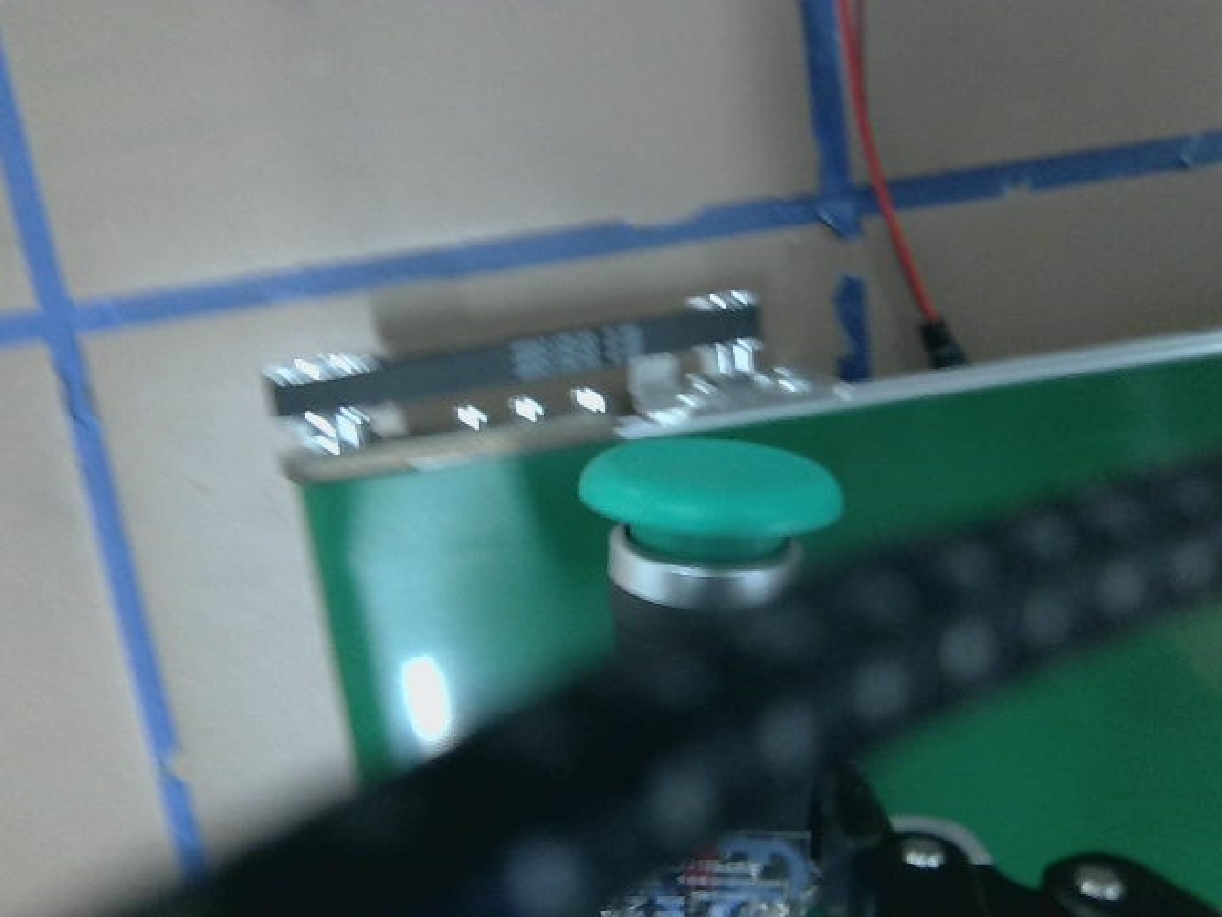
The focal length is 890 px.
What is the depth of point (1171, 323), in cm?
27.3
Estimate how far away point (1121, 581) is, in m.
0.15
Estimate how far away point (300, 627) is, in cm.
29.2
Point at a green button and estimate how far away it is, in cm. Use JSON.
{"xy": [722, 501], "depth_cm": 13.5}
